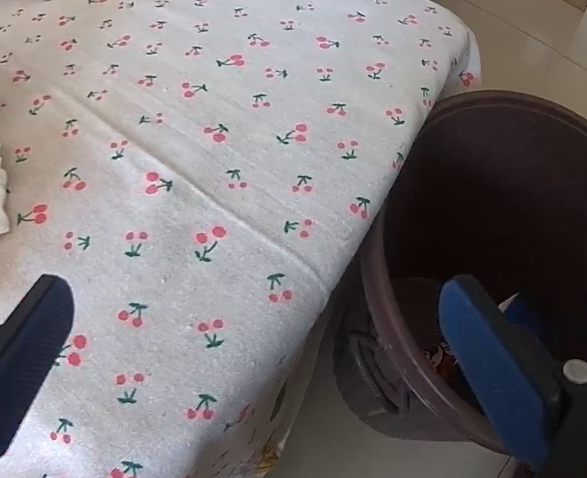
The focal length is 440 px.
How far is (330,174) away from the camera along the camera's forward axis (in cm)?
21.6

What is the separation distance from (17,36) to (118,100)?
14.0 centimetres

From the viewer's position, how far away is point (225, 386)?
0.163 m

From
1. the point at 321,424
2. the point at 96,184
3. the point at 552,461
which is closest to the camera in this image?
the point at 552,461

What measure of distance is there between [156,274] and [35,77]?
17.8 centimetres

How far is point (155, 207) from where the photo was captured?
197 mm

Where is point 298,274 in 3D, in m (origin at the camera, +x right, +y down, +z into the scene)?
(0.002, 0.015, 0.189)

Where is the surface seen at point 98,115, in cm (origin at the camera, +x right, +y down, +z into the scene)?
(-11.3, -6.9, 23.0)

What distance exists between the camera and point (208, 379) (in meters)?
0.162

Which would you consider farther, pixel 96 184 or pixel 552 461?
pixel 96 184

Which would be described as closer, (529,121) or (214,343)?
(214,343)

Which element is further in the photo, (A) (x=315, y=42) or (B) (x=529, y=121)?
(B) (x=529, y=121)

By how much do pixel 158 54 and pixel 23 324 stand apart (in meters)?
0.231

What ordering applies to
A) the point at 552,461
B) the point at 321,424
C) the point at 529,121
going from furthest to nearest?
the point at 321,424, the point at 529,121, the point at 552,461

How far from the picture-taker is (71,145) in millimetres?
218

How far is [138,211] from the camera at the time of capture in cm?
19.7

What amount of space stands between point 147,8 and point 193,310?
9.68 inches

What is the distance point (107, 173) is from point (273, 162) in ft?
0.281

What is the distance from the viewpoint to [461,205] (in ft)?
1.297

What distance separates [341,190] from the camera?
0.211 meters

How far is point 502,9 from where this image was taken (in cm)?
86.9

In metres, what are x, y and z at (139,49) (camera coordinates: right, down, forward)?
(-0.104, -0.126, 0.264)

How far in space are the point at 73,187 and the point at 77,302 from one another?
0.065 m
